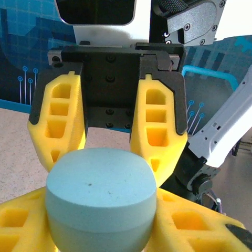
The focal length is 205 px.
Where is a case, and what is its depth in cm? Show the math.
Location: (100, 189)
Endpoints: (44, 199), (156, 199)
Span in the image = 156 - 44 = 112 px
True span ≈ 3.5 cm
Depth = focal length × true span / span in the image = 205 × 3.5 / 112 = 6.4 cm
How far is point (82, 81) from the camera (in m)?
0.130
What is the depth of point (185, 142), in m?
0.100
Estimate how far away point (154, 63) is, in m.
0.121
